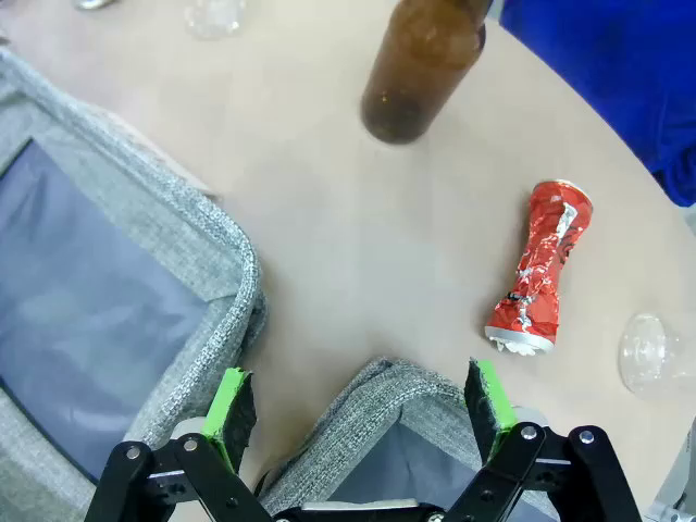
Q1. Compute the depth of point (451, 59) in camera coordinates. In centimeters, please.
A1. roughly 18.1 cm

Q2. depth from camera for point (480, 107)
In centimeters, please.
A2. roughly 30.0 cm

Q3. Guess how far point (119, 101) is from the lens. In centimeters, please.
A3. roughly 25.8 cm

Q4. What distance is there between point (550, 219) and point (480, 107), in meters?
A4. roughly 0.116 m

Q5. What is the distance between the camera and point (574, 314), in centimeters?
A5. roughly 28.8 cm

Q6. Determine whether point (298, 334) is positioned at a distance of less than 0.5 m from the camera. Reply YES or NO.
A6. YES

